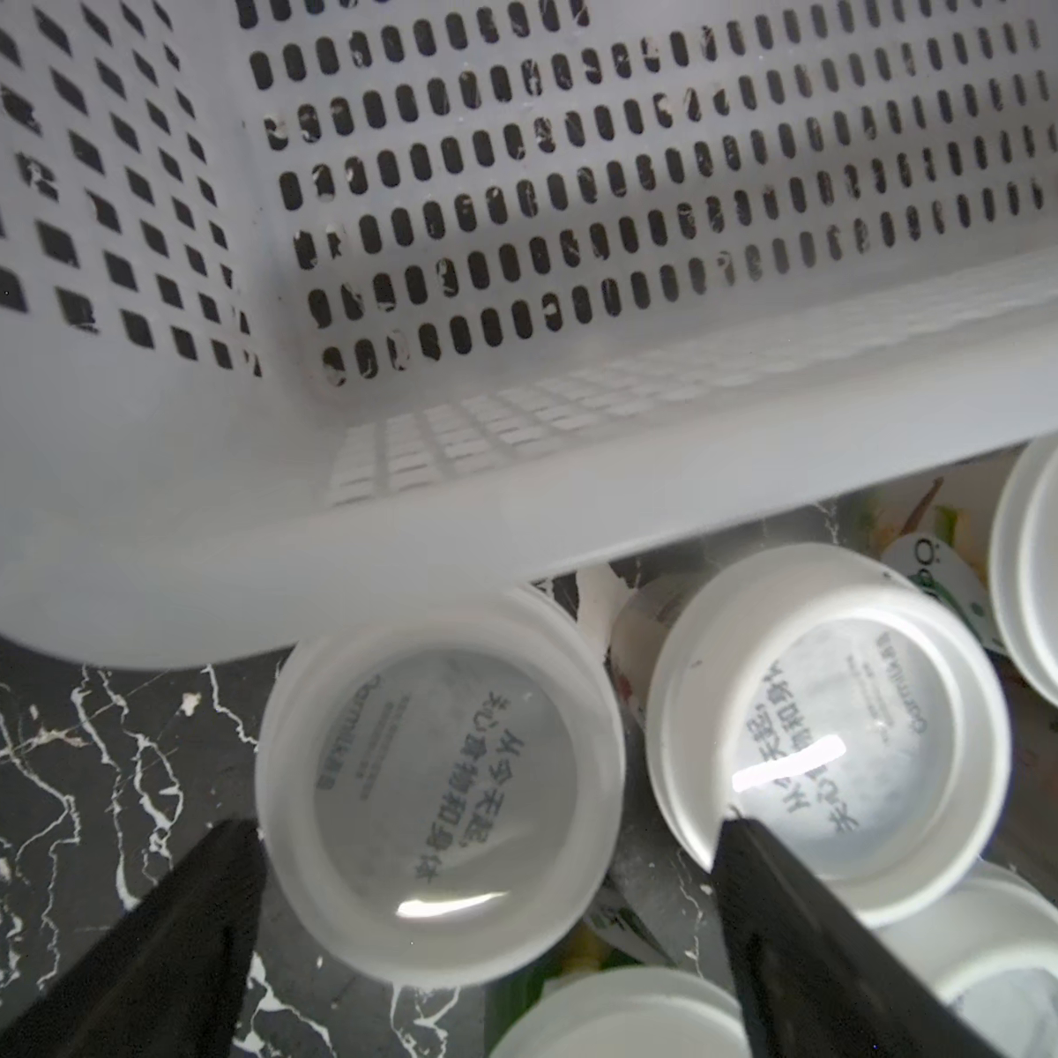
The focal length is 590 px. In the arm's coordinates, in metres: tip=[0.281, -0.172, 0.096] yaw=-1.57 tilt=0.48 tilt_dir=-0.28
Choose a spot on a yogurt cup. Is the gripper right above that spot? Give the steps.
Yogurt cup: at (438, 765)
Going straight down, the gripper lands at: (480, 795)
Error right in the image ≈ -0.008 m
Error up in the image ≈ 0.005 m
Image right, in the arm's axes = (cos(yaw), sin(yaw)) = (cos(-1.57), sin(-1.57)) = (0.001, -1.000)
Image up, in the arm's axes = (-sin(yaw), cos(yaw)) = (1.000, 0.001)
Move = error right * image right + error up * image up = -0.008 * (0.001, -1.000) + 0.005 * (1.000, 0.001) = (0.005, 0.008) m
New position = tip + move = (0.281, -0.172) + (0.005, 0.008) = (0.286, -0.164) m
Length of the move = sqrt(0.005^2 + 0.008^2) = 0.009 m
Lined up (within 0.02 m)? 0.009 < 0.02, so yes
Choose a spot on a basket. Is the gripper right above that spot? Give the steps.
Basket: at (292, 317)
Going straight down, the gripper lands at: (480, 795)
Error right in the image ≈ -0.045 m
Error up in the image ≈ 0.102 m
Image right, in the arm's axes = (cos(yaw), sin(yaw)) = (cos(-1.57), sin(-1.57)) = (0.001, -1.000)
Image up, in the arm's axes = (-sin(yaw), cos(yaw)) = (1.000, 0.001)
Move = error right * image right + error up * image up = -0.045 * (0.001, -1.000) + 0.102 * (1.000, 0.001) = (0.102, 0.045) m
New position = tip + move = (0.281, -0.172) + (0.102, 0.045) = (0.383, -0.127) m
Length of the move = sqrt(0.102^2 + 0.045^2) = 0.111 m
Lined up (within 0.02 m)? 0.111 >= 0.02, so no
